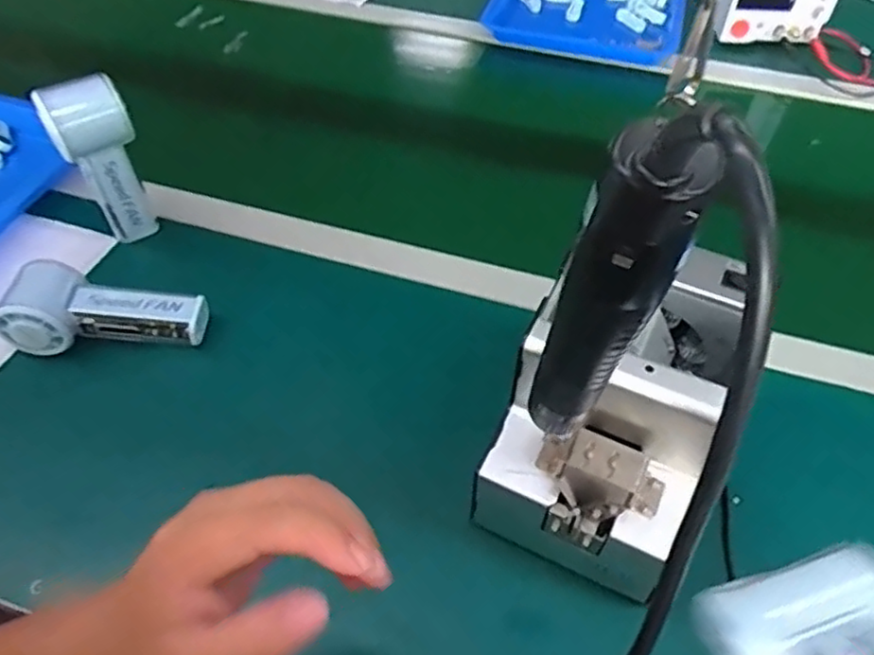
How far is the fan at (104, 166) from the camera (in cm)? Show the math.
Endpoints: (64, 81), (147, 237)
True span ≈ 15.1 cm
Span in pixels = √((147 − 64)² + (237 − 81)²) = 177 px
Focal length ≈ 670 px
Depth = focal length × true span ÷ span in pixels = 670 × 15.1 ÷ 177 = 57.2 cm
